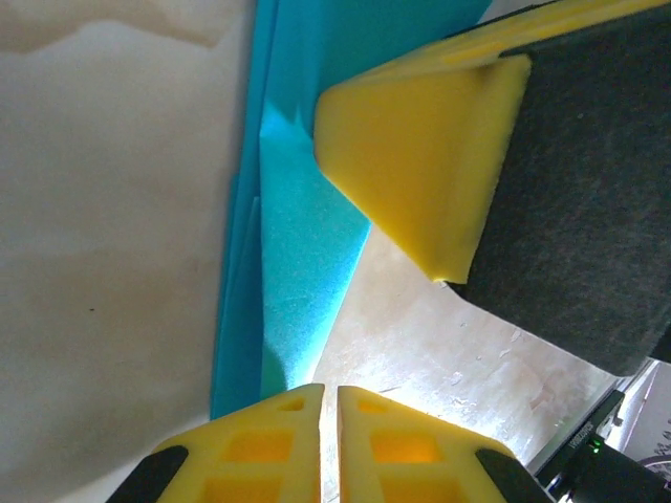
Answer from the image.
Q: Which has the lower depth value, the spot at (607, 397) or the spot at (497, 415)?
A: the spot at (497, 415)
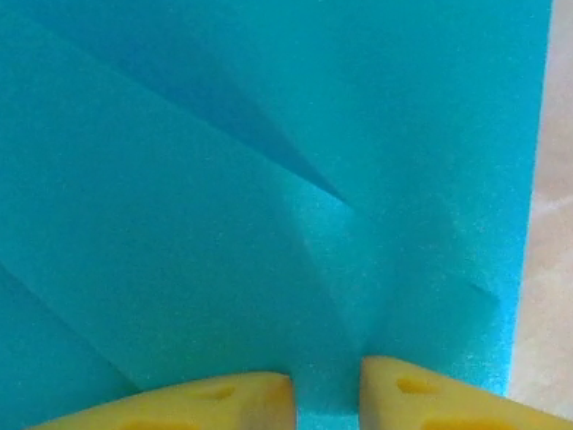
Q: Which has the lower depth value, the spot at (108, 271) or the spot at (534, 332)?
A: the spot at (108, 271)
